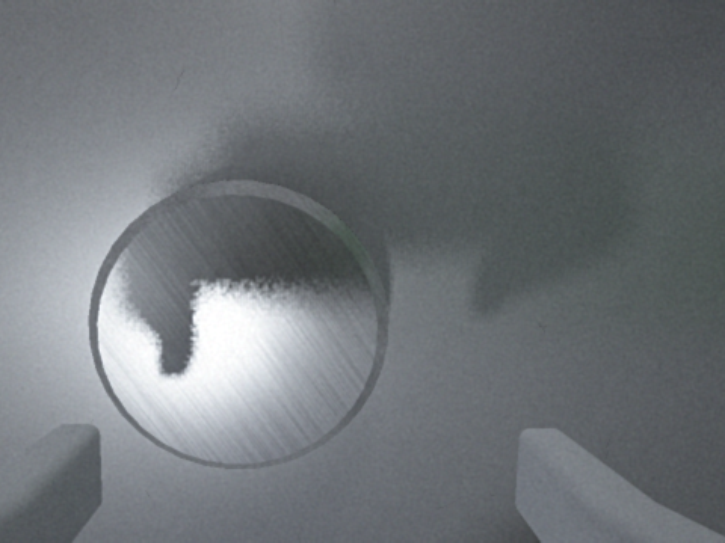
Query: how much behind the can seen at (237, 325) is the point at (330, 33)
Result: around 2.6 cm
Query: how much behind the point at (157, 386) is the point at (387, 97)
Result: around 3.2 cm
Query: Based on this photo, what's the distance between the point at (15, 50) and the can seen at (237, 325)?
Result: around 11.3 cm
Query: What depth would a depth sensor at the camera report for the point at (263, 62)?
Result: around 15.9 cm
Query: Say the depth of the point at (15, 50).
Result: around 14.7 cm
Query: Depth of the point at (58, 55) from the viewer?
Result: around 14.9 cm
